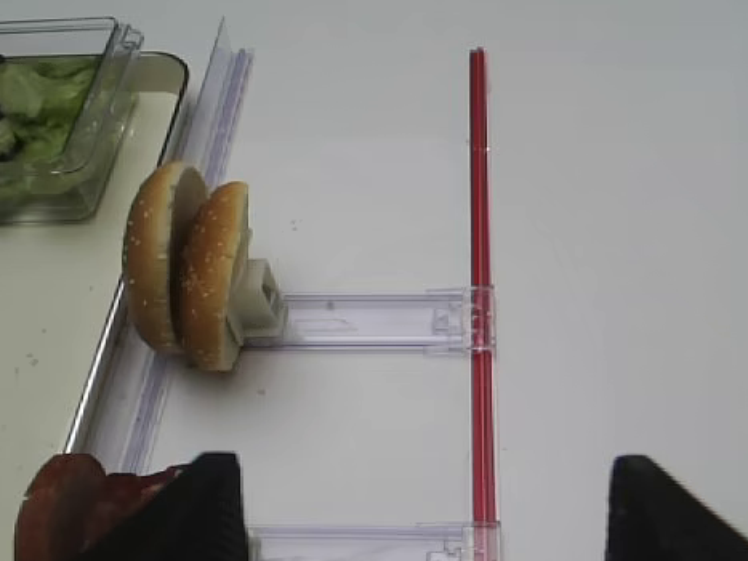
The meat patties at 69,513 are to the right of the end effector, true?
No

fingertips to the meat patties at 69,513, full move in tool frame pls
Left by 132 millimetres, then down by 108 millimetres, then forward by 145 millimetres

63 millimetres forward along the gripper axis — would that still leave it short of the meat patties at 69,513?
Yes

